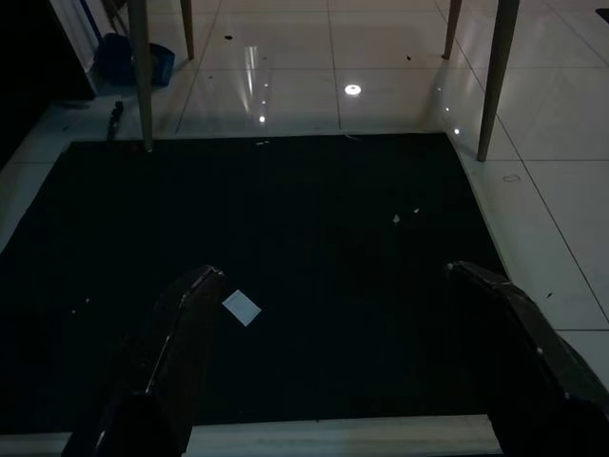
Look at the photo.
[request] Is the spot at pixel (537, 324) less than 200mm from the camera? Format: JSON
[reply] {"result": true}
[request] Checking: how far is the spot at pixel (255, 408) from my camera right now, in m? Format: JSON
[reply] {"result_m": 0.749}
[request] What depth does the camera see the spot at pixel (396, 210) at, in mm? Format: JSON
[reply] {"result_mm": 1050}
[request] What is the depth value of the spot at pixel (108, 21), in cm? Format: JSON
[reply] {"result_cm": 147.0}
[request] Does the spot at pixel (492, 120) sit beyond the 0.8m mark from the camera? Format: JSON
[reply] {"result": true}
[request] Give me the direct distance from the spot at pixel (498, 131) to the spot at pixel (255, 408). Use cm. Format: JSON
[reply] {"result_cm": 109.9}
